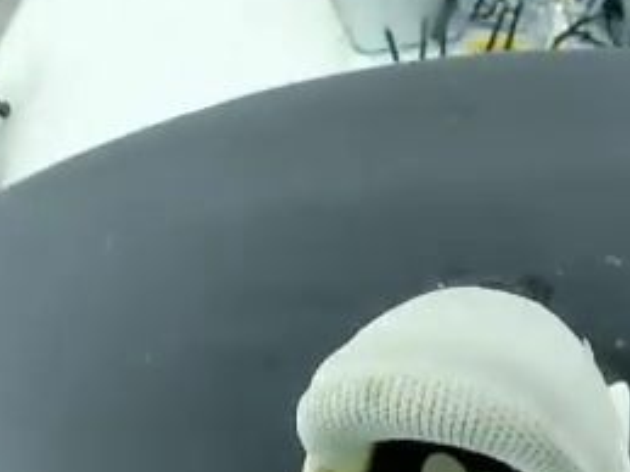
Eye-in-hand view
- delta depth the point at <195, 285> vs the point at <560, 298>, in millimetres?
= 59
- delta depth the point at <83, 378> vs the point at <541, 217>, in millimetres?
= 61
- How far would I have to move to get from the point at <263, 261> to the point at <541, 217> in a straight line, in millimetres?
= 111
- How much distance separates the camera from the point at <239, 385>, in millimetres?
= 199
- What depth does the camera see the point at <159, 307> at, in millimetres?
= 227
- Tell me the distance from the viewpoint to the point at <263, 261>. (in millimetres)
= 212
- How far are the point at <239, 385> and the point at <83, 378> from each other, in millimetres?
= 96
